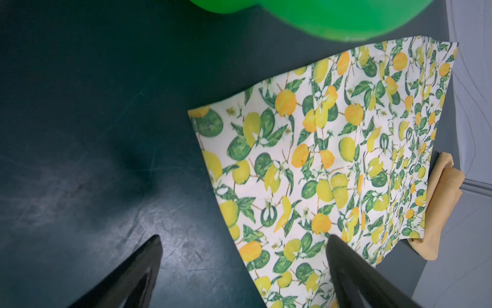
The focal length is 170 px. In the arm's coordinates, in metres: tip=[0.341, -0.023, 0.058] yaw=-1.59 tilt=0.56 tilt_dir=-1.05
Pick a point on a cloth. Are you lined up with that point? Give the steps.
Cloth: at (316, 144)
Going straight down, the gripper lands at: (211, 206)
Error right in the picture ~ 0.113 m
Error up in the picture ~ 0.040 m
Picture right, in the arm's axes = (cos(yaw), sin(yaw)) = (cos(-1.59), sin(-1.59)) = (-0.019, -1.000)
Picture up, in the arm's axes = (-sin(yaw), cos(yaw)) = (1.000, -0.019)
Move = error right * picture right + error up * picture up = 0.113 * (-0.019, -1.000) + 0.040 * (1.000, -0.019) = (0.038, -0.114) m
Target = tip + move = (0.341, -0.023) + (0.038, -0.114) = (0.379, -0.137) m
Distance to move = sqrt(0.038**2 + (-0.114)**2) = 0.120 m
Lined up (within 0.02 m)? 0.120 >= 0.02, so no
